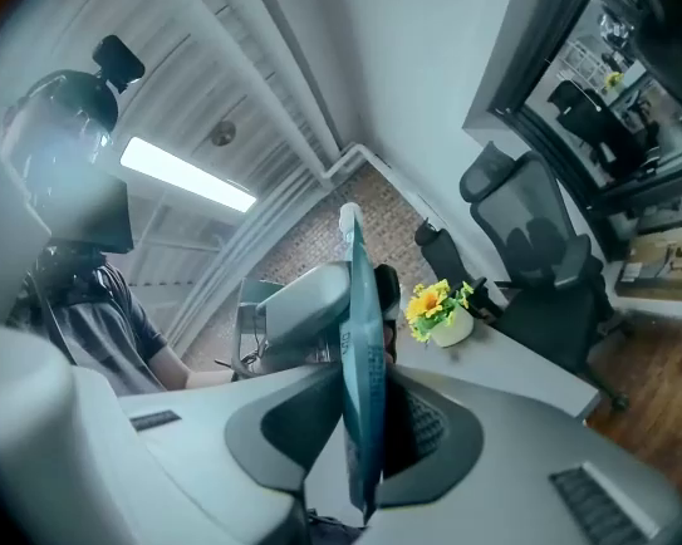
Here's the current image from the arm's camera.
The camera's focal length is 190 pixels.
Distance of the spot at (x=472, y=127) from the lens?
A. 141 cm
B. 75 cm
B
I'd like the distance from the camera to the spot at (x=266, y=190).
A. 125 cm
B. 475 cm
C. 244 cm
C
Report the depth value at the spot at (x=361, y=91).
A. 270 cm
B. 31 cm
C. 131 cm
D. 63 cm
C
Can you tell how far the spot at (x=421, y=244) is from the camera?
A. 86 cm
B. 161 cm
B
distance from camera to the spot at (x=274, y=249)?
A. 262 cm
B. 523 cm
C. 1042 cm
A
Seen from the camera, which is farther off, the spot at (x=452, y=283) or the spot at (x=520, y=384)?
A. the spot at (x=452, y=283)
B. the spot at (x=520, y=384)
A
